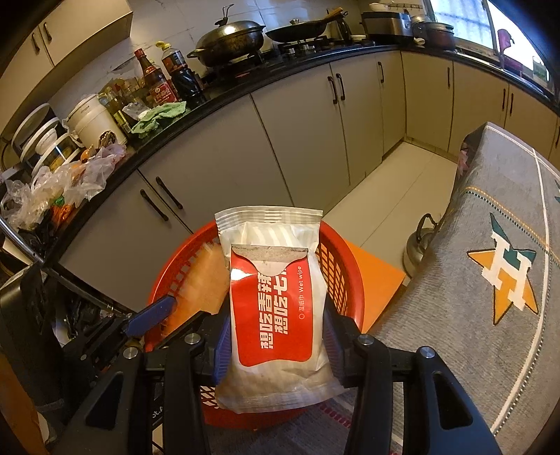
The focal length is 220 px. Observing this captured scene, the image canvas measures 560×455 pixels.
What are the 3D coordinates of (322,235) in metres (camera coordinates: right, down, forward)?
(0.040, -0.005, 0.181)

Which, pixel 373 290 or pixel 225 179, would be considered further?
pixel 225 179

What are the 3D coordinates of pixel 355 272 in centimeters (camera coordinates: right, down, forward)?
(5.7, 2.2, 14.8)

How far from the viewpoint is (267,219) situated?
13.1cm

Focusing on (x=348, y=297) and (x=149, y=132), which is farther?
(x=149, y=132)

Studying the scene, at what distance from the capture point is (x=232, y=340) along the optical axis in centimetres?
9.2

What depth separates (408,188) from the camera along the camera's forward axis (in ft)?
3.49

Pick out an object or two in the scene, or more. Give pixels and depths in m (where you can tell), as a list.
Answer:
- tabletop (472, 350)
- wet-wipe pack (276, 305): 0.101 m

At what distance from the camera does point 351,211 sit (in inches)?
43.31

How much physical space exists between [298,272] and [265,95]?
66.5 cm

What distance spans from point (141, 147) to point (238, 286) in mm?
541

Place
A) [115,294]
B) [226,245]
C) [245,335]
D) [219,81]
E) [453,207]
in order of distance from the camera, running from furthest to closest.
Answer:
[219,81], [115,294], [453,207], [226,245], [245,335]

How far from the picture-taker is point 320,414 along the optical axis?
0.337 ft

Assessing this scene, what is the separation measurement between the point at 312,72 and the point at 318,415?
895 millimetres

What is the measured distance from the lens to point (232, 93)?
501 millimetres

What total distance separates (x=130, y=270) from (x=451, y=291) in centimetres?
77.2

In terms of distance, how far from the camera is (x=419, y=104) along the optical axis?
972mm

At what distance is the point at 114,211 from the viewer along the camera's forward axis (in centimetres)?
47.1
